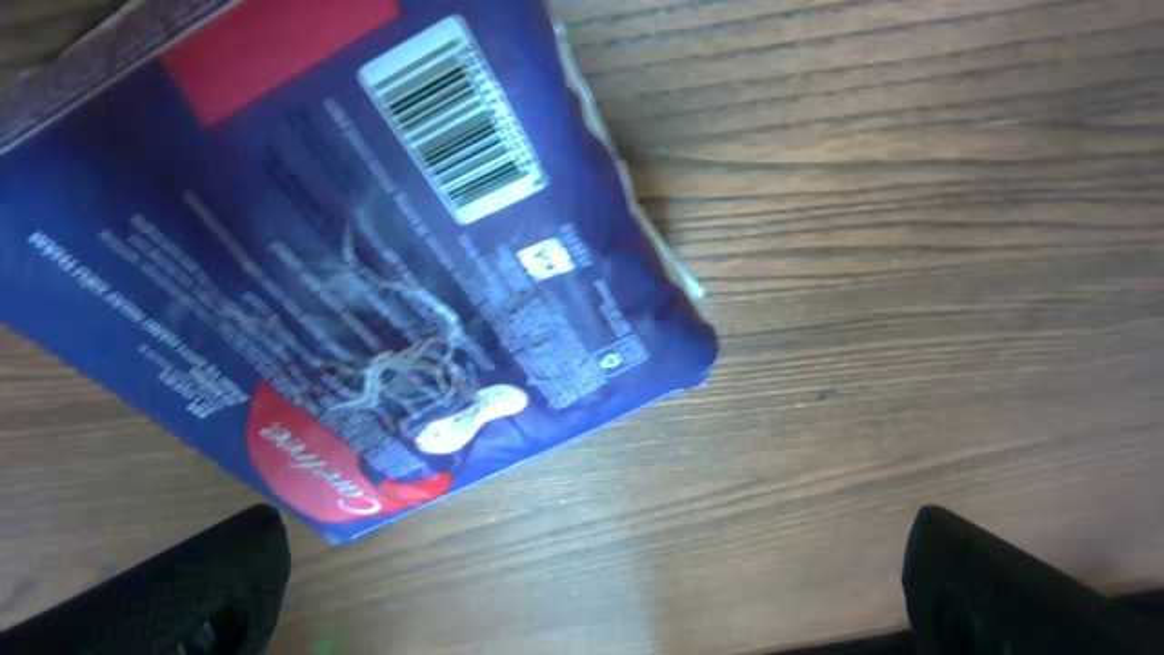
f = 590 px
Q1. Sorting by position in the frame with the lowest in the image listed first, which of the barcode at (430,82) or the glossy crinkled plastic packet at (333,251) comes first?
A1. the glossy crinkled plastic packet

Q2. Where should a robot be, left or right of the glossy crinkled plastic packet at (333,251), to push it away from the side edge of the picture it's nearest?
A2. left

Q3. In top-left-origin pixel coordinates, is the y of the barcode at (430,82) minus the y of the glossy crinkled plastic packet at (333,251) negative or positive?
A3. negative

